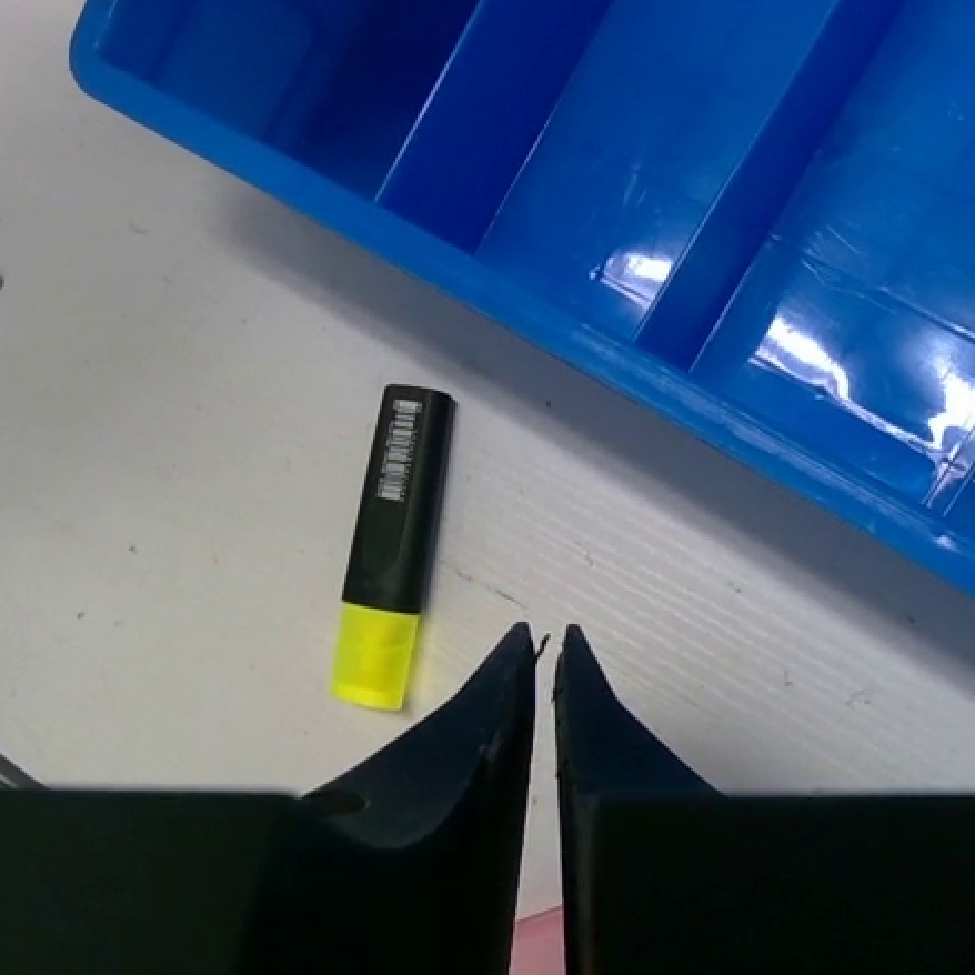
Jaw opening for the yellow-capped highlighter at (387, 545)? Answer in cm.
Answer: Approximately 2.6cm.
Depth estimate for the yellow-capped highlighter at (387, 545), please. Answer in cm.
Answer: 27.7cm.
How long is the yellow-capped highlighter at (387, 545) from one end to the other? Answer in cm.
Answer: Estimated 10.4cm.
